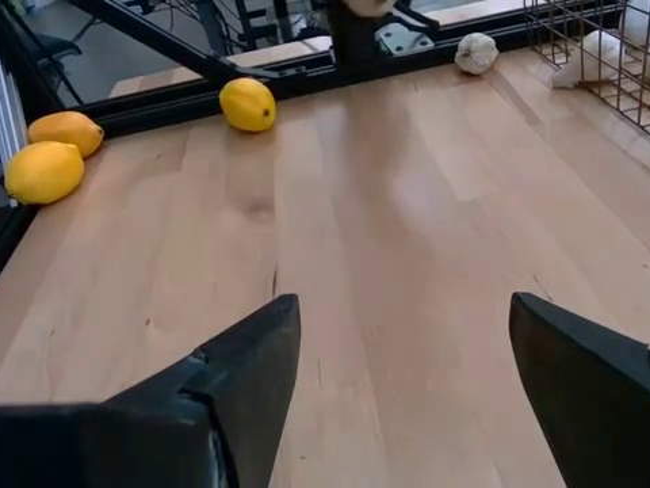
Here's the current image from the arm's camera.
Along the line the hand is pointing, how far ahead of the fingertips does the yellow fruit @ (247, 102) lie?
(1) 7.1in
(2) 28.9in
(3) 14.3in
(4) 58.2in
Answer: 3
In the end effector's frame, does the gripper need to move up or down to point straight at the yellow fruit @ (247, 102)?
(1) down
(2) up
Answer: 2
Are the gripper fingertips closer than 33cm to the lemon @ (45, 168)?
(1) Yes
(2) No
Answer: 2
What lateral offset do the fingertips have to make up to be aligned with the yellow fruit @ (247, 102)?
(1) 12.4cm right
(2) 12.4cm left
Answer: 2
